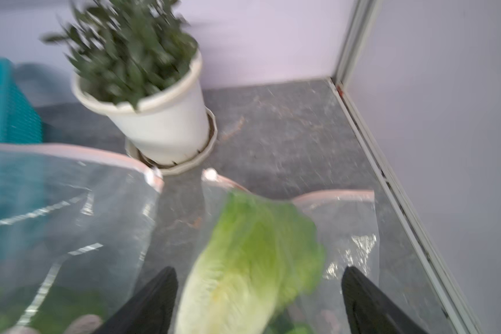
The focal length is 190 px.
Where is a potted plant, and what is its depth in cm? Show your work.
Position in the image: (135, 59)
Endpoints: (87, 108), (197, 43)
Span in pixels = sqrt((197 - 87)**2 + (108 - 43)**2) = 128 px
True span ~ 15.0 cm
Depth = focal length * true span / span in pixels = 190 * 15.0 / 128 = 22.3 cm
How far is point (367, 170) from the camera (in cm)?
35.0
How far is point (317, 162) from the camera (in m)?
0.358
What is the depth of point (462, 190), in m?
0.266
